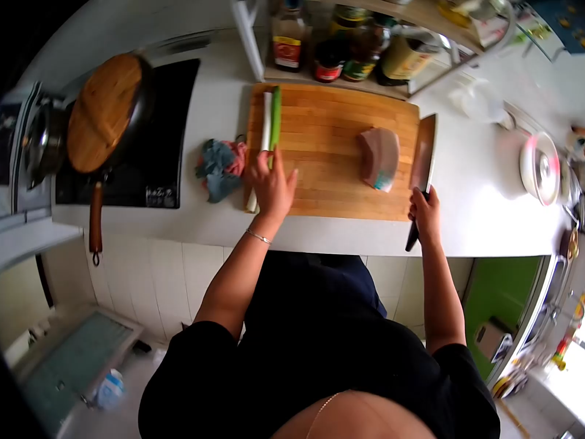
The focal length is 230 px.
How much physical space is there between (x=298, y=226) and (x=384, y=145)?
0.897 ft

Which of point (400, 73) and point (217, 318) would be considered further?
point (400, 73)

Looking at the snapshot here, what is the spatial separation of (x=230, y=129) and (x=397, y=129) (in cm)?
41.9

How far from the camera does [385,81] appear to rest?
43.8 cm

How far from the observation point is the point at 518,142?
1.496ft

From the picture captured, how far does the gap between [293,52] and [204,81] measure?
0.941 ft

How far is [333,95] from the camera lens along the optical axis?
1.581 ft

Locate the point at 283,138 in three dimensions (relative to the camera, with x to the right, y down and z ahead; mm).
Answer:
(-24, -186, 498)

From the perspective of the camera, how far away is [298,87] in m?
0.47

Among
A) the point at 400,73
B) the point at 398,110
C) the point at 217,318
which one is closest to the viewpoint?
the point at 217,318

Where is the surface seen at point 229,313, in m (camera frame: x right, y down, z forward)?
(-0.101, 0.143, 0.319)

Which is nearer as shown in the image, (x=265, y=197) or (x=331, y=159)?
(x=265, y=197)

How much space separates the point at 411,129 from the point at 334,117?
20.7cm

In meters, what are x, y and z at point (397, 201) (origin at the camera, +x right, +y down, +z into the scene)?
(0.258, -0.046, 0.515)

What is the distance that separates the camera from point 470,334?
39.20 inches

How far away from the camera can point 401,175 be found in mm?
502

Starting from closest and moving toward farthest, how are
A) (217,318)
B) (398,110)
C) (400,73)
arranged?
(217,318) → (400,73) → (398,110)

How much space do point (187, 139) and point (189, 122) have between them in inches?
1.87

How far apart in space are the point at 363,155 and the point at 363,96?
158mm

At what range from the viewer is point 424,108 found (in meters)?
0.53

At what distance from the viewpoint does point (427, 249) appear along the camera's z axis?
14.48 inches

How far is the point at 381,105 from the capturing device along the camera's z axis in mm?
482
